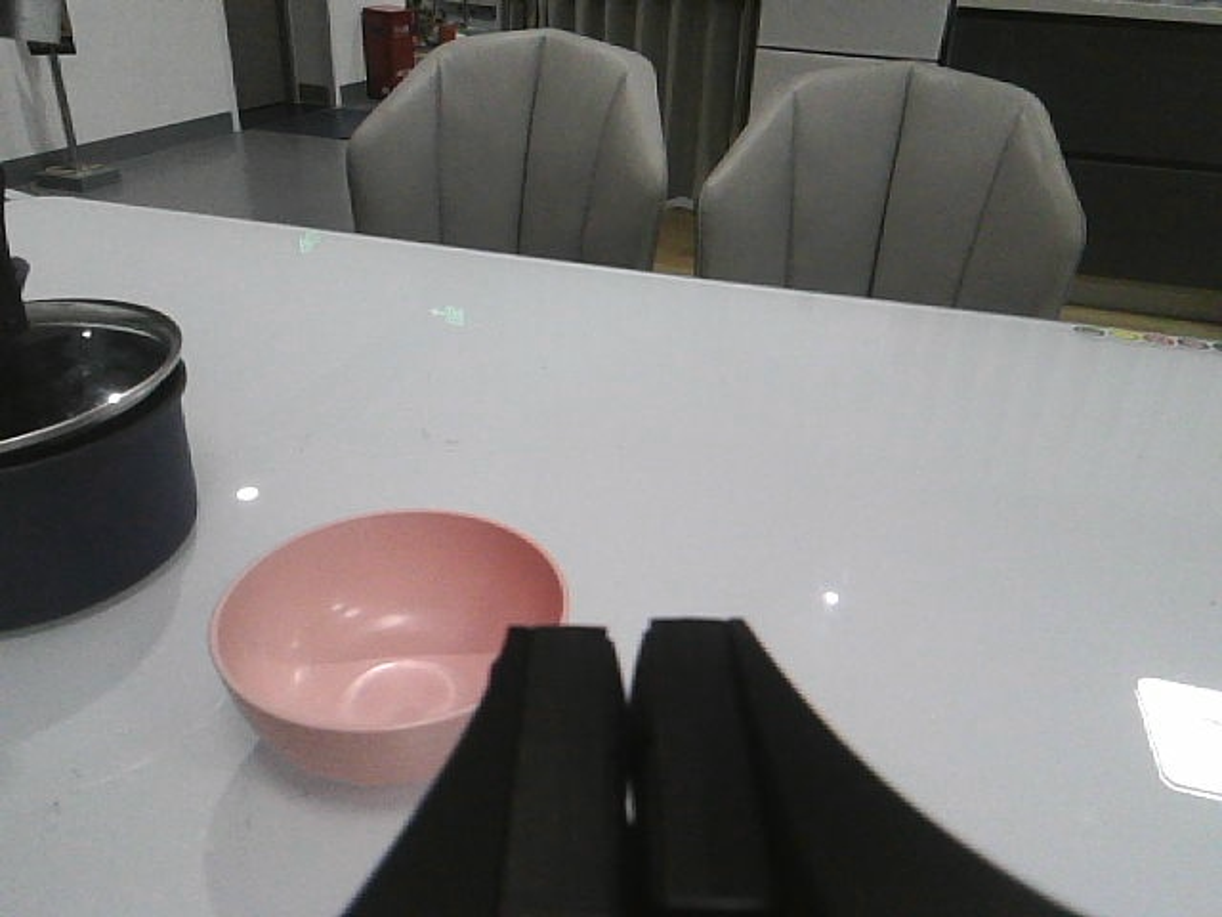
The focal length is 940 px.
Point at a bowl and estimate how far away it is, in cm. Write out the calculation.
Location: (358, 640)
Endpoints: (278, 748), (469, 517)
Span in the image = sqrt((469 - 278)^2 + (748 - 517)^2) = 300 px
True span: about 13.0 cm
Depth = focal length * true span / span in the image = 940 * 13.0 / 300 = 40.7 cm
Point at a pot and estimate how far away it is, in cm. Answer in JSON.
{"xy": [96, 457], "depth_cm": 41.2}
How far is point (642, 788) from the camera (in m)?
0.085
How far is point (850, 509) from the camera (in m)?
0.562
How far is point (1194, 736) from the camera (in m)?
0.410
